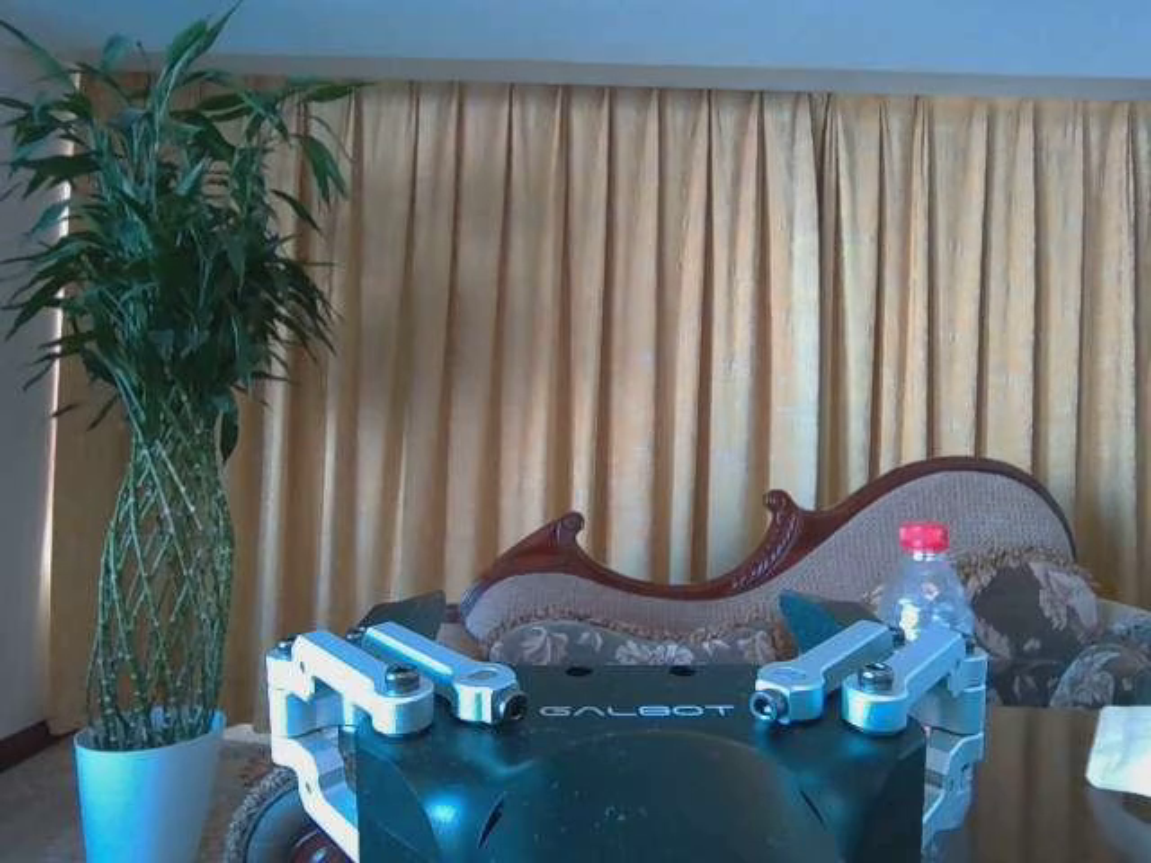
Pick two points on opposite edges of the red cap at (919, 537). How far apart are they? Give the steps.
True size: about 3.2 cm
Edges: (900, 537), (948, 537)
Size in pixels = 948 - 900 = 48 px
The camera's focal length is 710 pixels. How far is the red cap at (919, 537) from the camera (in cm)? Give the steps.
Depth = focal length * true size / size in pixels = 710 * 3.2 / 48 = 47.3 cm
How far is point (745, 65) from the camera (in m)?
2.199
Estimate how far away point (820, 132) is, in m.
2.464
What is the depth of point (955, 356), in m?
2.467
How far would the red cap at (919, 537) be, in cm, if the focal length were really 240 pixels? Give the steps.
Depth = focal length * true size / size in pixels = 240 * 3.2 / 48 = 16.0 cm
